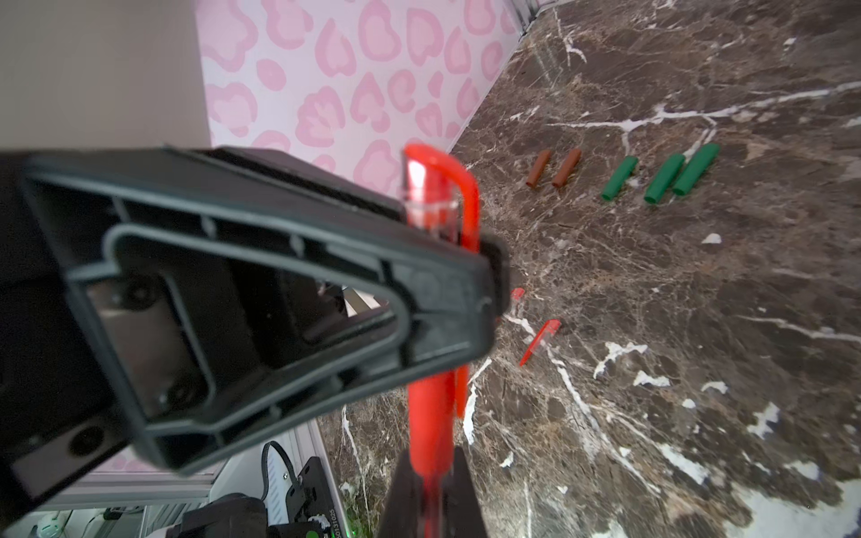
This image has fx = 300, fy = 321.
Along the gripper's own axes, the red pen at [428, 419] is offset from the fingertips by 1 mm right, 26 mm up and 13 mm back.
